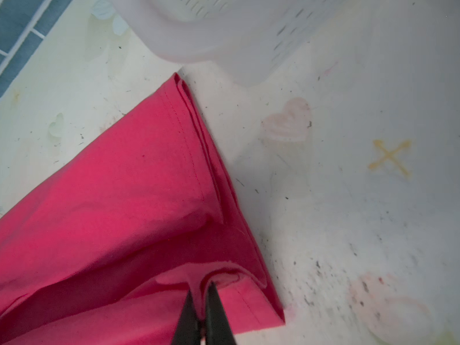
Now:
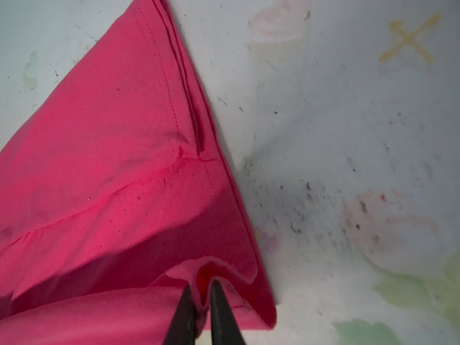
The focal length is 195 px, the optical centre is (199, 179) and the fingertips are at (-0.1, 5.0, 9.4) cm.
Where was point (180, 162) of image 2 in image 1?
[205, 225]
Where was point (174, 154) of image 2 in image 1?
[199, 218]
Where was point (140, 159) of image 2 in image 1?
[166, 220]
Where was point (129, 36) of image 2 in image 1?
[155, 114]
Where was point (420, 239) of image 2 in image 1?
[414, 318]
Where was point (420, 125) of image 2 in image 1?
[404, 223]
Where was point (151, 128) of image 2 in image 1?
[176, 193]
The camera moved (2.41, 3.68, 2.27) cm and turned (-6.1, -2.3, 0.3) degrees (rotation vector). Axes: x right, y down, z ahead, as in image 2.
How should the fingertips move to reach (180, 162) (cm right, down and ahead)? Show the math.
In image 1: (205, 225)
Lens distortion: small, but non-square pixels can throw off triangulation
Depth by eye ≈ 14.6 cm
Right of the camera = (x − centre x) × depth / focal length = (180 − 199) × 14.6 / 195 = -1.4 cm
Down from the camera = (y − centre y) × depth / focal length = (162 − 179) × 14.6 / 195 = -1.3 cm
Offset = (right, down, depth) − fingertips = (-1.4, -1.3, 14.6) − (-0.1, 5.0, 9.4) = (-1.3, -6.3, 5.2) cm
Between the fingers? no
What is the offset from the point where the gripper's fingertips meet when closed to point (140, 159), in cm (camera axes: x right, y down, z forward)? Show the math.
In image 1: (166, 220)
Lens distortion: small, but non-square pixels can throw off triangulation
Depth by eye ≈ 15.4 cm
Right of the camera ≈ -4.7 cm
Down from the camera ≈ -1.4 cm
Offset = (right, down, depth) − fingertips = (-4.7, -1.4, 15.4) − (-0.1, 5.0, 9.4) = (-4.6, -6.4, 6.0) cm
Between the fingers? no
